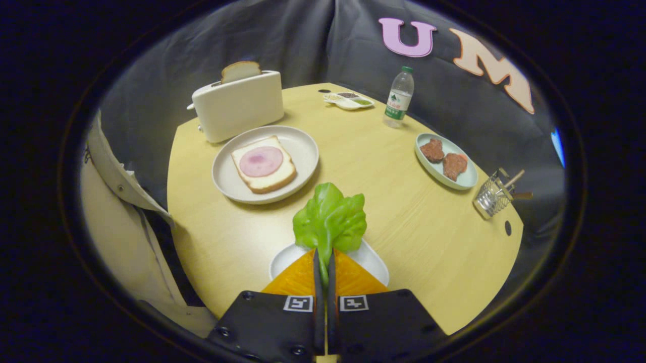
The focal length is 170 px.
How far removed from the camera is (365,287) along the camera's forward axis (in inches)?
3.17

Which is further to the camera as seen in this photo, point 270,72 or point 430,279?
point 270,72

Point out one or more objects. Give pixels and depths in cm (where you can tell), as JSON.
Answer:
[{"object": "round plate", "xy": [303, 146], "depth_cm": 32.7}, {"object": "white toaster", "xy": [237, 105], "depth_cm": 28.6}, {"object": "small white tray", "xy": [373, 262]}, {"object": "small condiment dish", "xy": [349, 101], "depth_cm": 50.1}, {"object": "leafy greens", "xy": [330, 219], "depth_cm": 14.7}, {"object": "water bottle", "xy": [399, 98]}]

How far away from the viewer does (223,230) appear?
218mm

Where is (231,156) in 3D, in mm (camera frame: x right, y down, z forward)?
(-190, -72, 286)

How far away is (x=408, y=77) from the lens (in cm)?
29.1

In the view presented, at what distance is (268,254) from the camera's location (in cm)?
20.5

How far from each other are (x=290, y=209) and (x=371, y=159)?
0.692ft

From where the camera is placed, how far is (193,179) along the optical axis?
272 millimetres

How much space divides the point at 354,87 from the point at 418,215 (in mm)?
780

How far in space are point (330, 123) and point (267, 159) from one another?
23.6cm

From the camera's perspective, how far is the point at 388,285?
0.190 meters

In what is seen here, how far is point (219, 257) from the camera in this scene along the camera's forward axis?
0.190 metres

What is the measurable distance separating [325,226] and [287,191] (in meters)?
0.116

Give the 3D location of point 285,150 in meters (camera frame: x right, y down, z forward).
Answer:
(-0.084, -0.088, 0.323)

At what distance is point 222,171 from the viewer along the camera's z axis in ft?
0.884

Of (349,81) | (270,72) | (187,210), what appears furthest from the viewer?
(349,81)
